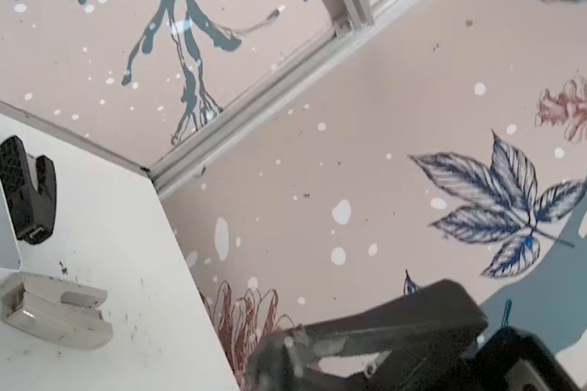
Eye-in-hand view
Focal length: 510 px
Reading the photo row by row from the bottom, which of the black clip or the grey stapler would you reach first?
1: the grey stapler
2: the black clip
1

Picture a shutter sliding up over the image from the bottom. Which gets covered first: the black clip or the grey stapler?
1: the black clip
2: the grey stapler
2

